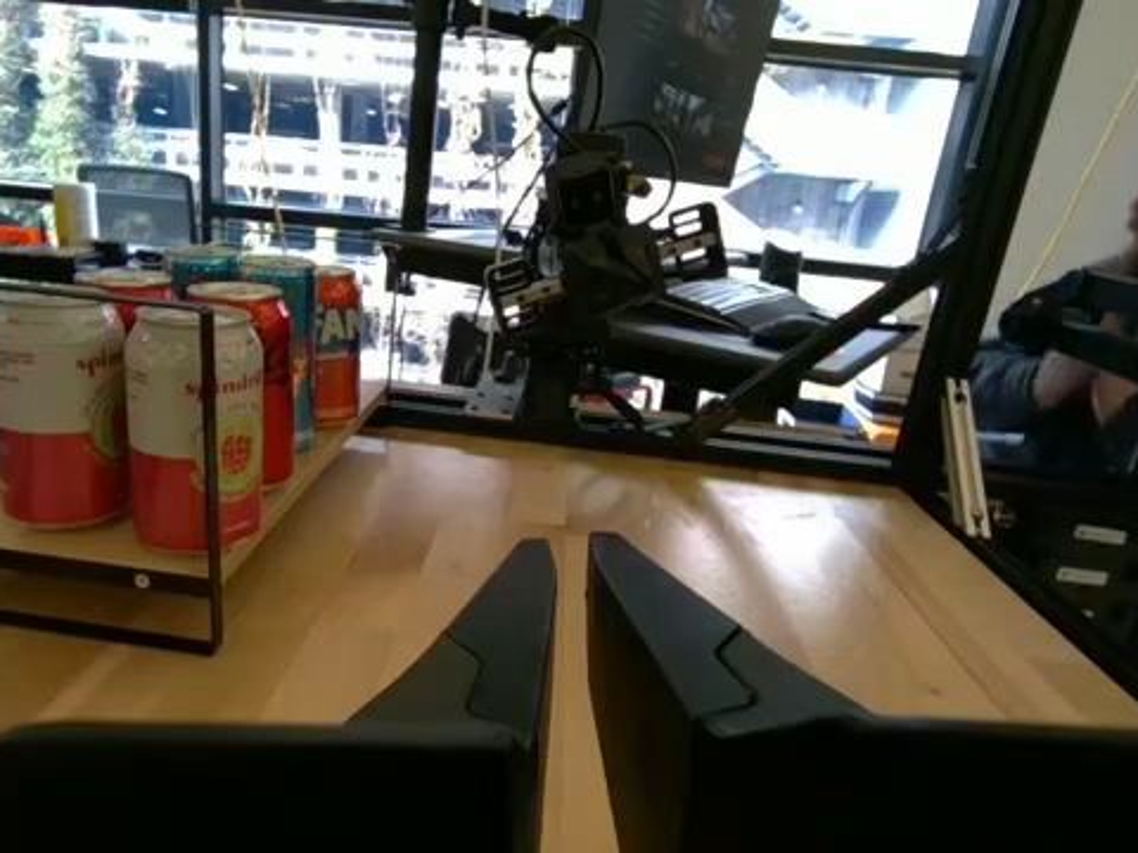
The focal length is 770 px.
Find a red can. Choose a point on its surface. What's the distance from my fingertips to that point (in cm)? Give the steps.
Where the fingertips would meet: at (552, 568), depth ≈ 11.0 cm
Red can: at (340, 297), depth ≈ 57.5 cm
Ahead = object depth - fingertip depth = 57.5 - 11.0 = 46.5 cm
Right of the fingertips ≈ -11.6 cm
Down from the fingertips ≈ -12.2 cm
Distance = sqrt(ahead^2 + right^2 + down^2) = sqrt(46.5^2 + (-11.6)^2 + (-12.2)^2) = 49.5 cm
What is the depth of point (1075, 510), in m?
0.718
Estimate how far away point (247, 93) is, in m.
3.211
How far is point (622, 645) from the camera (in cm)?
7.9
